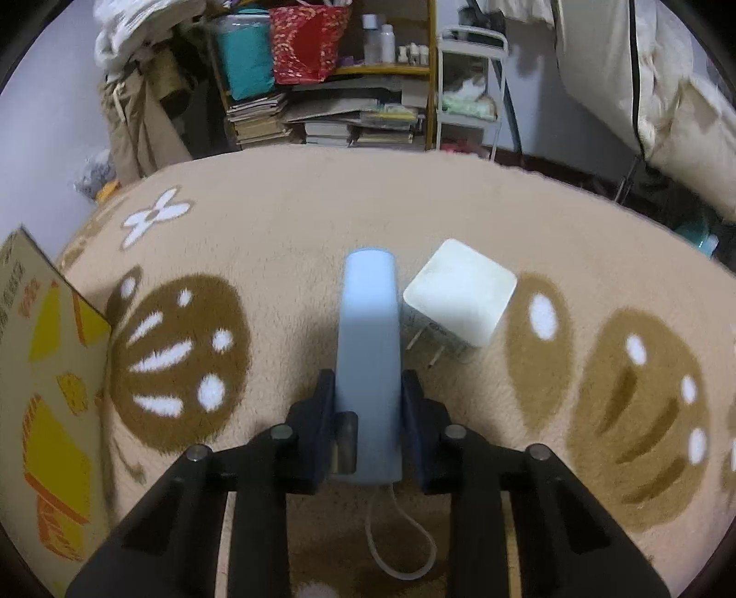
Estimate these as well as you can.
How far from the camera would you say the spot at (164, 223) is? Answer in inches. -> Looks like 8.1 in.
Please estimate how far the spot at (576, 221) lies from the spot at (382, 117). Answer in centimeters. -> Just about 75.4 cm.
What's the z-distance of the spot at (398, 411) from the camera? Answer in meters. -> Maybe 0.102 m.
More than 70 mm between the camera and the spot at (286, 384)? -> Yes
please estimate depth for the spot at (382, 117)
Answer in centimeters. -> About 73.3 cm from the camera.
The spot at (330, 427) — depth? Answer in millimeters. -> That's 94 mm.
